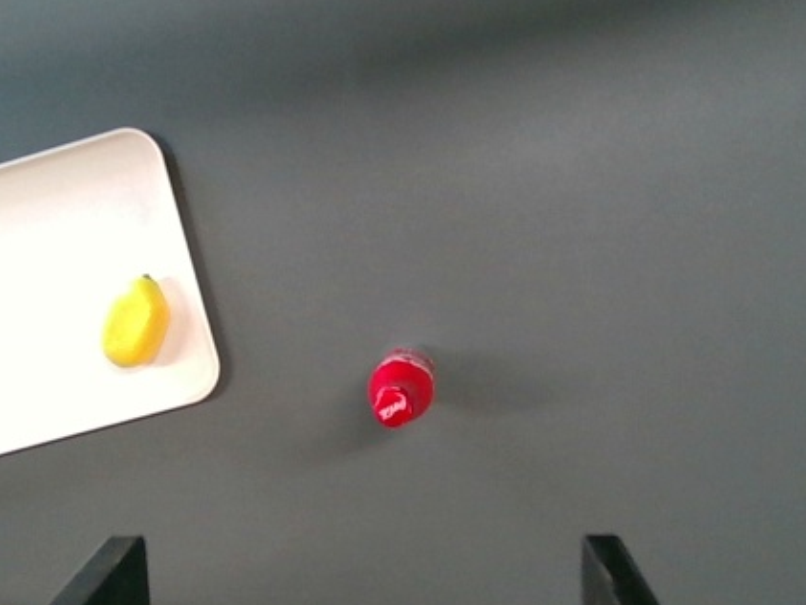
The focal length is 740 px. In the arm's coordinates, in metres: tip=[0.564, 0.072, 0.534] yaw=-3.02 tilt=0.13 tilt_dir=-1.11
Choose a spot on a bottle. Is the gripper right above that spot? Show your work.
Bottle: pixel (399, 391)
Going straight down, the gripper lands at: (422, 348)
Offset right in the picture: about -0.013 m
Offset up in the picture: about -0.018 m
Picture right, in the arm's axes = (cos(yaw), sin(yaw)) = (cos(-3.02), sin(-3.02)) = (-0.993, -0.121)
Picture up, in the arm's axes = (-sin(yaw), cos(yaw)) = (0.121, -0.993)
Move = offset right * picture right + offset up * picture up = -0.013 * (-0.993, -0.121) + (-0.018) * (0.121, -0.993) = (0.011, 0.019) m
Target = tip + move = (0.564, 0.072) + (0.011, 0.019) = (0.575, 0.091) m
Distance to move = sqrt(0.011^2 + 0.019^2) = 0.022 m
Lined up (within 0.02 m)? 0.022 >= 0.02, so no
